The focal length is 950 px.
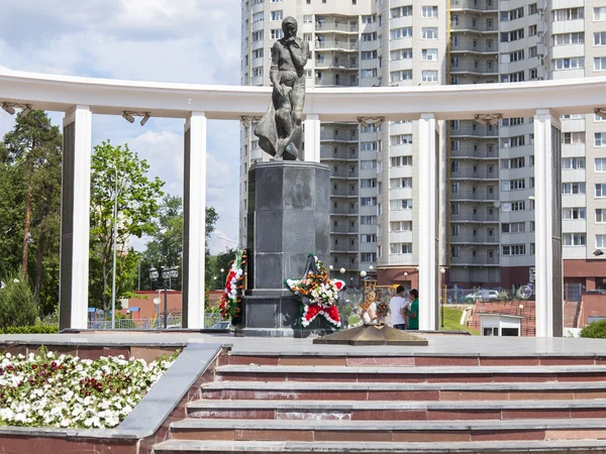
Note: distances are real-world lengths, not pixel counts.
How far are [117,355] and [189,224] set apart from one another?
46.0 feet

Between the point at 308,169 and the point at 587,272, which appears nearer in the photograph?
the point at 308,169

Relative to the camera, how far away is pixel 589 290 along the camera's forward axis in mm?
67750

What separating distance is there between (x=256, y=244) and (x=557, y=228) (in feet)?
41.7

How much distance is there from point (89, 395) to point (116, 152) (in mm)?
42483

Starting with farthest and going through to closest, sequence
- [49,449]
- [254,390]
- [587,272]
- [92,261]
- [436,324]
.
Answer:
1. [587,272]
2. [92,261]
3. [436,324]
4. [254,390]
5. [49,449]

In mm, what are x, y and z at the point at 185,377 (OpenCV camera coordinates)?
(-1438, 1845, 11625)

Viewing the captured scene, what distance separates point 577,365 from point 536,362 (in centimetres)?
56

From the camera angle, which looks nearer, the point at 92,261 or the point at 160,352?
the point at 160,352

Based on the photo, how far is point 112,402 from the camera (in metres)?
11.2

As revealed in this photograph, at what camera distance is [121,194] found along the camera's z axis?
53344 mm

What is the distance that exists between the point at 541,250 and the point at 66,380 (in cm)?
1791

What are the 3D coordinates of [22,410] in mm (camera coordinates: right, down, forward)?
(-3248, 2124, 11023)

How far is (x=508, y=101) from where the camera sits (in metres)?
27.9

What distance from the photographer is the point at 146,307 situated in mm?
76562

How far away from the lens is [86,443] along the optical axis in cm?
977

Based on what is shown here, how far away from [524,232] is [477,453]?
71570 millimetres

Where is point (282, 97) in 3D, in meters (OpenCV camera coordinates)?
(-0.41, -2.56, 18.77)

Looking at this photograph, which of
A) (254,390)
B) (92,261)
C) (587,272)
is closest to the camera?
(254,390)

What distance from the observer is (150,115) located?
92.1ft

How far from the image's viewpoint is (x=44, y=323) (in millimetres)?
40344

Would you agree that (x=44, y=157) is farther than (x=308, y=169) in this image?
Yes

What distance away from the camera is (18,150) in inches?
2584
